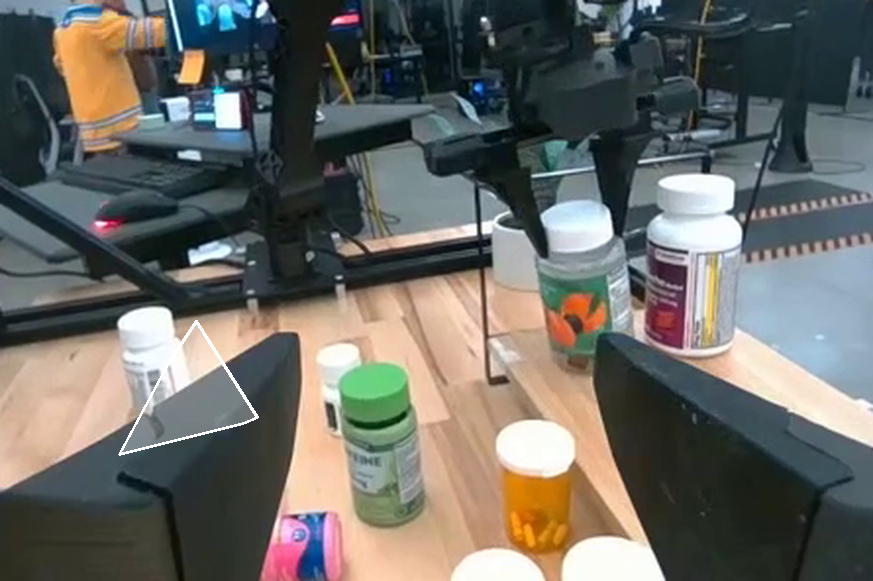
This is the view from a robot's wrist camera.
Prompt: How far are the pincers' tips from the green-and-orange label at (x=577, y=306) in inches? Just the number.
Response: 14.1

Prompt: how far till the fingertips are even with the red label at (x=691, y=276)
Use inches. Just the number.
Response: 12.7

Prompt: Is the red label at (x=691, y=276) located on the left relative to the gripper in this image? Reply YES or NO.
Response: NO

